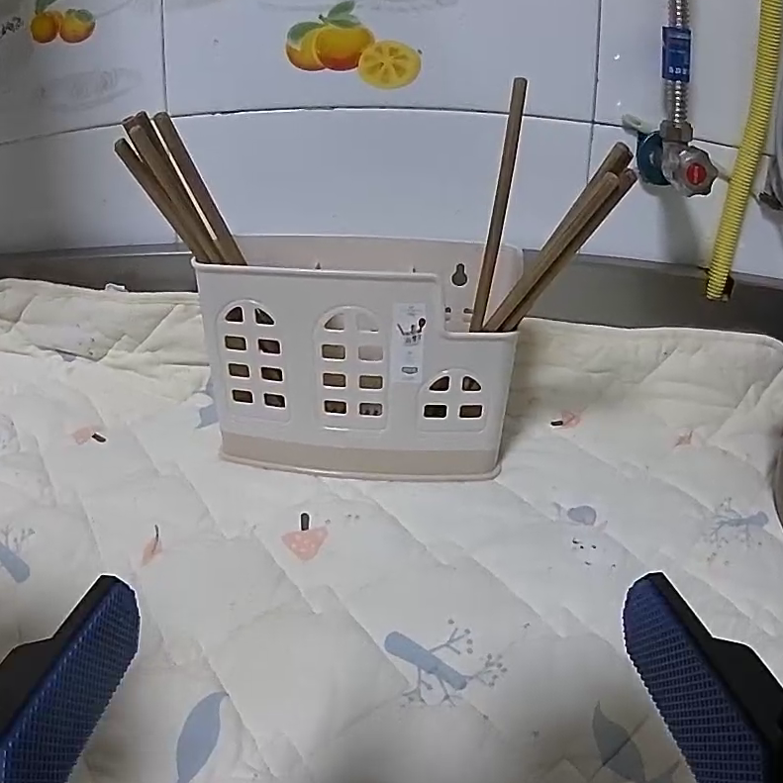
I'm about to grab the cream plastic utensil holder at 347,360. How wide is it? 18.8 cm
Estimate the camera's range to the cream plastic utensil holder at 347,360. 35.8 cm
